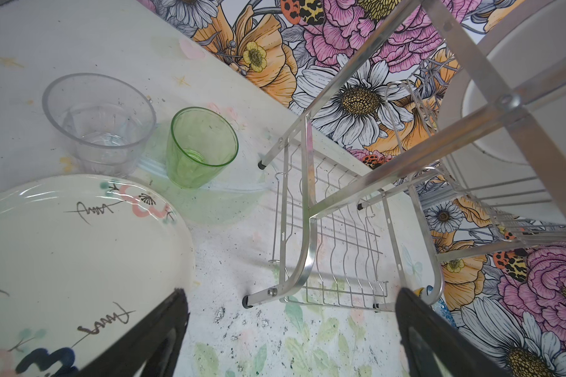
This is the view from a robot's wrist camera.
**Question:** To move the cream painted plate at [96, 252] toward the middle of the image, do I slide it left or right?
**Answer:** right

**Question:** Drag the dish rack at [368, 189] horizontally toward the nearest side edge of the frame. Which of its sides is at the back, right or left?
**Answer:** left

